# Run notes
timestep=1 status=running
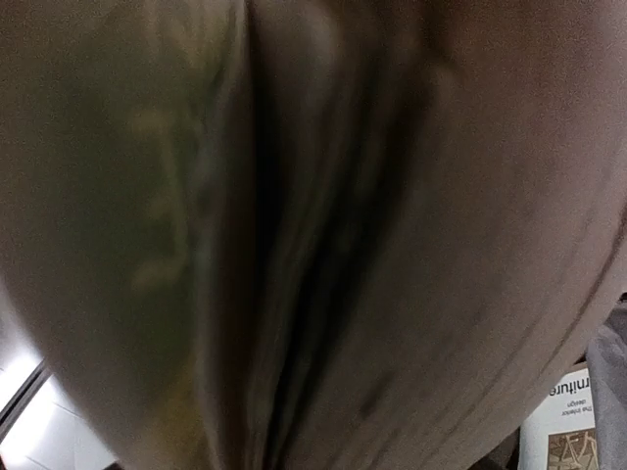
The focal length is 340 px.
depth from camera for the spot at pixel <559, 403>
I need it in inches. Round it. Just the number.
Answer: 11
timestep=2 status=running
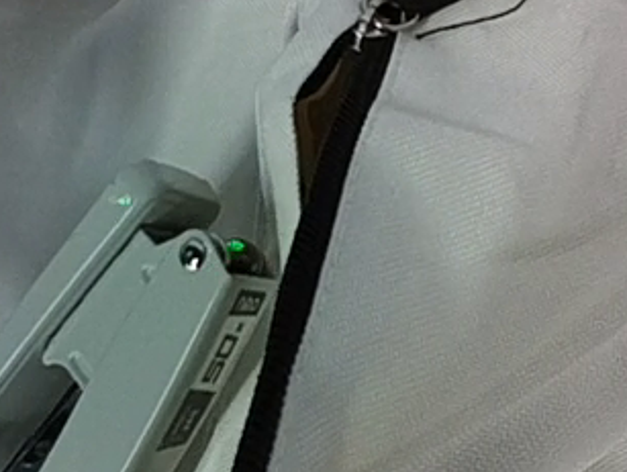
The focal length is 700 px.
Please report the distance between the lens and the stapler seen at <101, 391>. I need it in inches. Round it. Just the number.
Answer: 6
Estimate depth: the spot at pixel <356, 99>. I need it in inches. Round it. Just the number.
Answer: 6
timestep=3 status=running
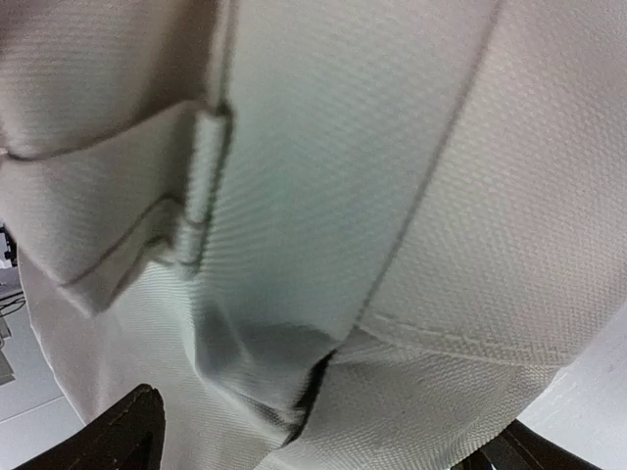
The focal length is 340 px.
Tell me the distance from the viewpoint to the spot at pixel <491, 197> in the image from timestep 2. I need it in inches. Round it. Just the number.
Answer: 6
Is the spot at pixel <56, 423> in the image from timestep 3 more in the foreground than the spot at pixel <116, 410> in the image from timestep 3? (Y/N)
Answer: N
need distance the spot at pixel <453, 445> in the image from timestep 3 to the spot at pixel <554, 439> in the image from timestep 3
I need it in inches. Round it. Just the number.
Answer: 3
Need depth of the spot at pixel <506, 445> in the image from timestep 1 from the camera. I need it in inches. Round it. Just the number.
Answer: 11
